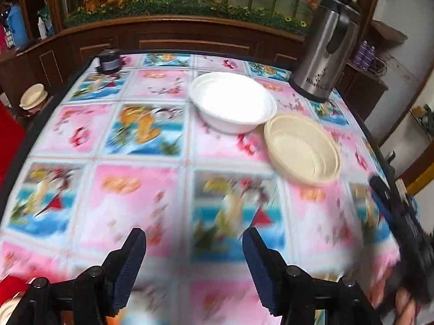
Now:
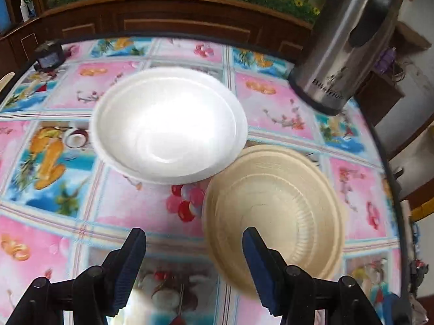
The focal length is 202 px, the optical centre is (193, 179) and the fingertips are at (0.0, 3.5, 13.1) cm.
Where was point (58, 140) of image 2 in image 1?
[147, 115]
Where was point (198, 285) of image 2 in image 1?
[266, 188]
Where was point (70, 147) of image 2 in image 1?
[159, 119]
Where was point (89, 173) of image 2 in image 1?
[181, 132]
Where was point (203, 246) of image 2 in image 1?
[264, 166]
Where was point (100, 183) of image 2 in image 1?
[191, 137]
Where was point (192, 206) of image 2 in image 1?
[252, 146]
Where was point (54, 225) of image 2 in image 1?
[161, 163]
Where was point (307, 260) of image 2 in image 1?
[322, 175]
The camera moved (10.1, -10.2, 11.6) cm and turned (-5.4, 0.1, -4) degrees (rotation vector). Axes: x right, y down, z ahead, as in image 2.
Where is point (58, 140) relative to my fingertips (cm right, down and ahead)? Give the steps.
Same point in image 1: (147, 115)
Lens distortion: too large to triangulate
Depth ≈ 21.6 cm
Right of the camera ≈ -17.5 cm
Down from the camera ≈ -5.0 cm
Offset = (right, down, depth) − fingertips = (-17.5, -5.0, 21.6) − (0.0, 3.5, 13.1) = (-17.5, -8.5, 8.5) cm
Between the fingers? no
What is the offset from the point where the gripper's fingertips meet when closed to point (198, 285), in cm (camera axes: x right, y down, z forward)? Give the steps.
Same point in image 1: (266, 188)
Lens distortion: too large to triangulate
Depth ≈ 16.4 cm
Right of the camera ≈ 0.4 cm
Down from the camera ≈ 9.6 cm
Offset = (right, down, depth) − fingertips = (0.4, 9.6, 16.4) − (0.0, 3.5, 13.1) = (0.4, 6.1, 3.3) cm
Between the fingers? no
